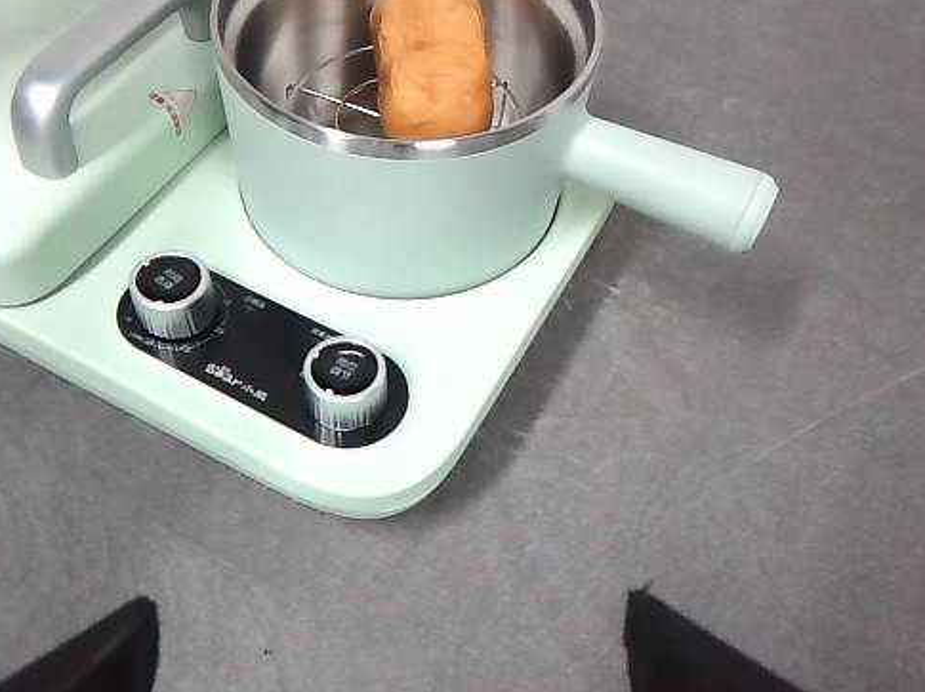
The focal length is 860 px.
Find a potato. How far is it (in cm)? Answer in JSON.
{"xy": [431, 52], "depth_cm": 34.5}
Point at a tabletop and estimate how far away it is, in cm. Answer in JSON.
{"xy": [794, 458], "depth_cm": 40.4}
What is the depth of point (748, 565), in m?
0.38
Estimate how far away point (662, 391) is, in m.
0.42
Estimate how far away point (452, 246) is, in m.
0.35
